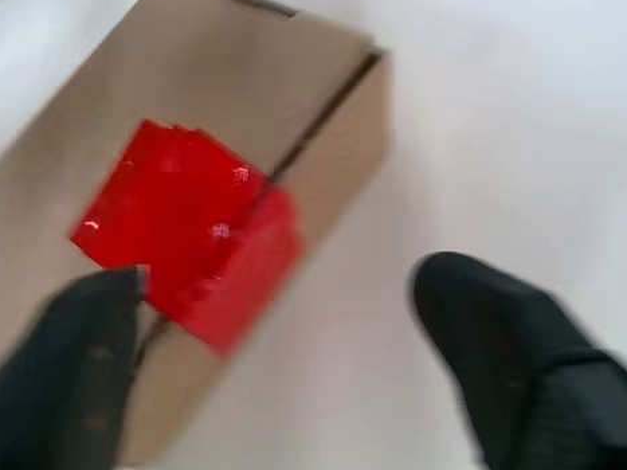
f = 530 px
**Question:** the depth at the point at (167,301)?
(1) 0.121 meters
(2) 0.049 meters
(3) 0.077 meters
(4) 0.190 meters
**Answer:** 1

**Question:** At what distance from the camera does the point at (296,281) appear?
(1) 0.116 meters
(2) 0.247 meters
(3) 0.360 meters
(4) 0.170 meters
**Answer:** 4

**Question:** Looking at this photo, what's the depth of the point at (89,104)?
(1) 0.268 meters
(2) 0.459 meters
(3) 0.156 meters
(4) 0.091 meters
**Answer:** 3

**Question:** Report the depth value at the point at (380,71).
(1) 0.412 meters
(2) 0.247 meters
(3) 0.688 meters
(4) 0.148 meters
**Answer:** 4

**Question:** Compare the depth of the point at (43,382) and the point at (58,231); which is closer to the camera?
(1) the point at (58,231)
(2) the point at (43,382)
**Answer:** 2

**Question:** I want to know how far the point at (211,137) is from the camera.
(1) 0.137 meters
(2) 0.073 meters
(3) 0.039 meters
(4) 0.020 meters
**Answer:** 1

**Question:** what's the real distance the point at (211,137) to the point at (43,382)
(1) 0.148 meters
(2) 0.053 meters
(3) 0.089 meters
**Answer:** 3

